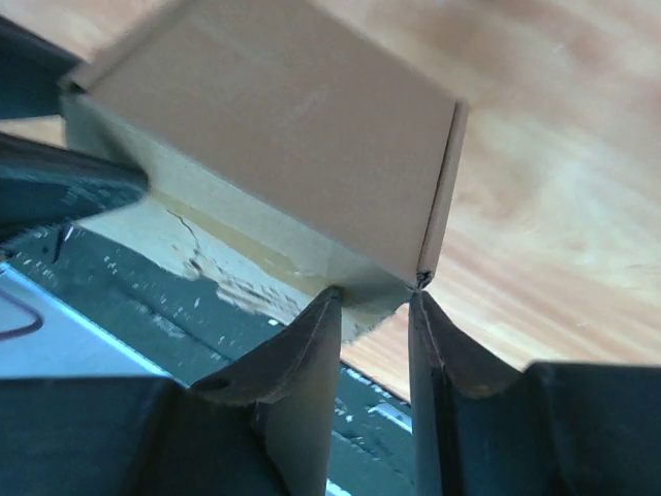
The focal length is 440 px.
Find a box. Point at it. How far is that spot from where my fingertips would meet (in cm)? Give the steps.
Where the fingertips would meet: at (352, 299), depth: about 14.9 cm
Box: at (291, 134), depth: about 13.3 cm
Forward = object depth - fingertip depth = 13.3 - 14.9 = -1.6 cm
Right of the fingertips: about -1.8 cm
Down from the fingertips: about -5.1 cm
Distance = sqrt(forward^2 + right^2 + down^2) = sqrt((-1.6)^2 + (-1.8)^2 + (-5.1)^2) = 5.6 cm
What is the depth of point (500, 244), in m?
0.281
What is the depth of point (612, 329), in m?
0.277
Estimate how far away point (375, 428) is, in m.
0.357
